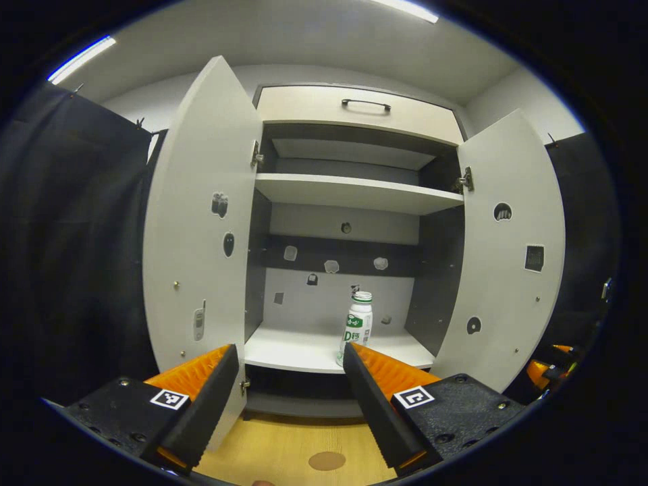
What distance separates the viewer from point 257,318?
22.93 inches

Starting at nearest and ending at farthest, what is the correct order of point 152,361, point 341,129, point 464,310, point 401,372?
point 401,372 → point 464,310 → point 341,129 → point 152,361

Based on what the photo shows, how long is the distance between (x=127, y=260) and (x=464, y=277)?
1188 millimetres

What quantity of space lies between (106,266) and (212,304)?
748mm

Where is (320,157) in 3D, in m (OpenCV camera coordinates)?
(-0.002, -0.313, 0.651)

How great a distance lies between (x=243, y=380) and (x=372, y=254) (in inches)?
21.63

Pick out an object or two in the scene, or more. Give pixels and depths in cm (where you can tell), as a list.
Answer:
- bottle (359, 325): 40.2 cm
- bottom shelf (293, 350): 47.6 cm
- open cabinet (357, 114): 41.8 cm
- wooden floor (293, 445)

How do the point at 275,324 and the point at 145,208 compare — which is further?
the point at 145,208

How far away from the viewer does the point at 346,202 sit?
23.95 inches

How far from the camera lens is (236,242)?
13.23 inches

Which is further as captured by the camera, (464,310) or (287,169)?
(287,169)

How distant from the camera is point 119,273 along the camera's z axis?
58.9 cm

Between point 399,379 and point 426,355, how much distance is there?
51.4 centimetres

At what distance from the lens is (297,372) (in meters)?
0.586

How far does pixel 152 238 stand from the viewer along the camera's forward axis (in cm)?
14.6

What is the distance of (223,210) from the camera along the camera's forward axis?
28.0 centimetres

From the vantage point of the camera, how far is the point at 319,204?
26.52 inches

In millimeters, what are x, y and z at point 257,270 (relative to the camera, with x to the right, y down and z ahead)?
(-180, 85, 562)
